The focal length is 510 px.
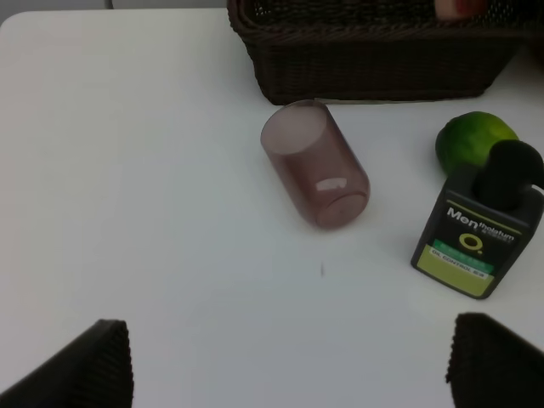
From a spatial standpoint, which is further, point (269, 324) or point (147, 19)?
point (147, 19)

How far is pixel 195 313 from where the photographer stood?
1.301 feet

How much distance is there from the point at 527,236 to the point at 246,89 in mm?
324

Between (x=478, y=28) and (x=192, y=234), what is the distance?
0.30 meters

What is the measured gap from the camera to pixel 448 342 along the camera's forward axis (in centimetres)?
38.6

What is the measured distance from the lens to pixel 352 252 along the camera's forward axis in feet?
1.41

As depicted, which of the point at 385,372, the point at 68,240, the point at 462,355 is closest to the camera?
the point at 462,355

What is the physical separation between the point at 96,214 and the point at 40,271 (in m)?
0.07

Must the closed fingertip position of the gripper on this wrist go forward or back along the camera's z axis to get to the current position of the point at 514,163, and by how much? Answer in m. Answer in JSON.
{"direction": "forward", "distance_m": 0.190}

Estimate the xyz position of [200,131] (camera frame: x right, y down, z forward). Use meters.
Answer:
(-0.075, -0.075, 0.510)

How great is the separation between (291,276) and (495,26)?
10.97 inches

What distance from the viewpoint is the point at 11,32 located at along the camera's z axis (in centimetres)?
59.5

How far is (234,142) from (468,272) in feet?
0.81

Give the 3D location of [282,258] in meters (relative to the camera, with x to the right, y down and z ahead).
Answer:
(0.005, 0.042, 0.426)

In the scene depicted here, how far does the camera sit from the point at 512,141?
1.067 ft

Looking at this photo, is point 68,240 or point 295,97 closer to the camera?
point 68,240

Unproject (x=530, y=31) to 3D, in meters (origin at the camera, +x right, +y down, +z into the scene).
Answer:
(0.220, -0.152, 0.450)

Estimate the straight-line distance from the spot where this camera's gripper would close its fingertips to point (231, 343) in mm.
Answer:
271

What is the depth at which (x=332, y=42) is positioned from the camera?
17.64 inches

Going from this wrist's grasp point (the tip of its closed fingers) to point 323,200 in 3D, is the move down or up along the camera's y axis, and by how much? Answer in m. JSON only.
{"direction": "up", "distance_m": 0.036}

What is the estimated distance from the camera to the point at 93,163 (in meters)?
0.48

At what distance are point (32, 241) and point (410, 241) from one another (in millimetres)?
315

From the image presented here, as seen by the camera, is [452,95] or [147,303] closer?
[147,303]

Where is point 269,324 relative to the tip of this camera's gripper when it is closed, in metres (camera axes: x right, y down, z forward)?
(-0.008, 0.059, 0.268)

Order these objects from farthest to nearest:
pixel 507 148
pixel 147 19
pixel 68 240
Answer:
pixel 147 19 > pixel 68 240 > pixel 507 148

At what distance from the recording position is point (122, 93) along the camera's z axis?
538 millimetres

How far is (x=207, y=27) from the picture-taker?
60.8cm
